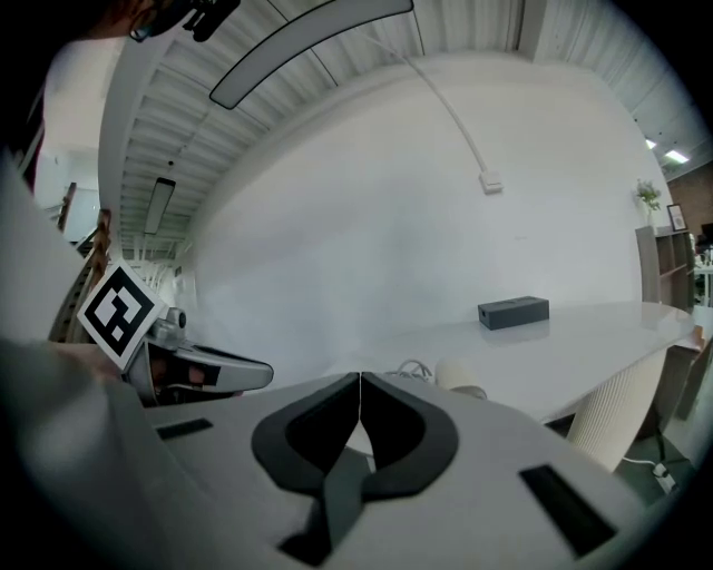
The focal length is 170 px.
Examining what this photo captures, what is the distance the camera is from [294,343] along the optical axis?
1.00m

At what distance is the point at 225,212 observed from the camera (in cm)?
132.1

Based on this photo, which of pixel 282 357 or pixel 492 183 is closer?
pixel 492 183

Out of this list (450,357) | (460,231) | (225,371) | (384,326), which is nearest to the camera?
(225,371)

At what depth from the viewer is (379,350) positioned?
0.57m

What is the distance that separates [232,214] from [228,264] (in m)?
0.47

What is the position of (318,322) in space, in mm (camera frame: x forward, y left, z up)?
(925, 225, -203)

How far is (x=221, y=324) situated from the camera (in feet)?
4.61

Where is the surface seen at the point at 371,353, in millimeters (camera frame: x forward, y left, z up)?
(557, -47, -232)

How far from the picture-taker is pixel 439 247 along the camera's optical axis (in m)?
0.67

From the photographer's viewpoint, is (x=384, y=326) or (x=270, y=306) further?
(x=270, y=306)

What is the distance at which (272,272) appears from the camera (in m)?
1.05

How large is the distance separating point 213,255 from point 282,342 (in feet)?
4.19

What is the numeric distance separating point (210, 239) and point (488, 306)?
2.39 meters

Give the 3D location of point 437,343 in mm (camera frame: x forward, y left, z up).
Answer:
(514, -264, -190)

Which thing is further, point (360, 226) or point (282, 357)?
point (282, 357)

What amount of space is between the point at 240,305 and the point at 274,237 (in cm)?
67.5

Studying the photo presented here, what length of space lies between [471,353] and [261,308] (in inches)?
48.99

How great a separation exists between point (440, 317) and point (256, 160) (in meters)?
1.81

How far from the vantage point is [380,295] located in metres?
0.78

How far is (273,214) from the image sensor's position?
1038 mm

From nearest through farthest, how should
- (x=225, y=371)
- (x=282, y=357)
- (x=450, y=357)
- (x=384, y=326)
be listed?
(x=225, y=371) → (x=450, y=357) → (x=384, y=326) → (x=282, y=357)

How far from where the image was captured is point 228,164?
1.32 meters
